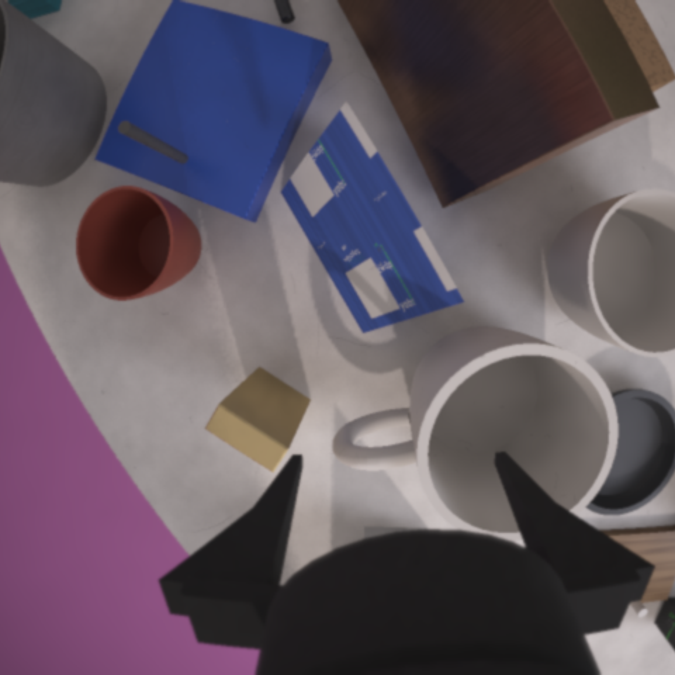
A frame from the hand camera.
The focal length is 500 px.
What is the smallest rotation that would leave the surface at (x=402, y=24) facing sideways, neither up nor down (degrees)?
22

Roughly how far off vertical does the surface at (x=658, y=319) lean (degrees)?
4

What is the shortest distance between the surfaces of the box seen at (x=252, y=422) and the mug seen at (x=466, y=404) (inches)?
0.7

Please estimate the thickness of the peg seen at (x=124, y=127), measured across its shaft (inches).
0.2

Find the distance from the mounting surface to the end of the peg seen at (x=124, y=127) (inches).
2.6

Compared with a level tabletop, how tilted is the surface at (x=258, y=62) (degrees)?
0

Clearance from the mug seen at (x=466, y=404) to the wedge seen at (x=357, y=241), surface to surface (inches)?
0.8

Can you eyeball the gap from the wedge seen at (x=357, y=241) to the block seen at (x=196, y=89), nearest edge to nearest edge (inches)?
0.2

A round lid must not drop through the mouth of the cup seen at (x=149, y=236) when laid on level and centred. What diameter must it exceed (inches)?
2.0

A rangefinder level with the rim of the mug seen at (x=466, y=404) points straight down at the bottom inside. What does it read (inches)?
3.4

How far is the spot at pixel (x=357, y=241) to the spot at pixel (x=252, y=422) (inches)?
3.7

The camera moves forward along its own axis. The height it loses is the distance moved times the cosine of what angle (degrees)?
9

